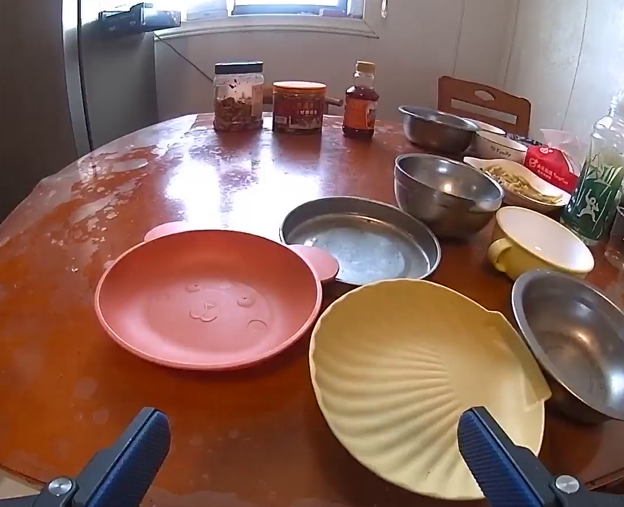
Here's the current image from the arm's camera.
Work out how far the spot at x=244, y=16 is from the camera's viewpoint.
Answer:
1189 millimeters.
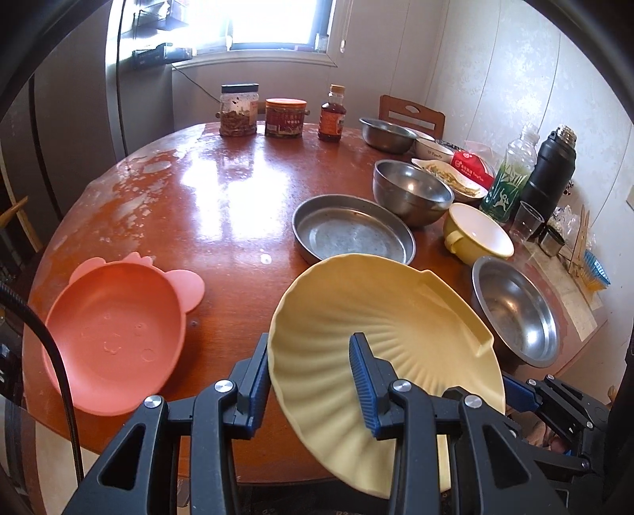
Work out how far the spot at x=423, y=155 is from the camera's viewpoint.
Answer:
522 millimeters.
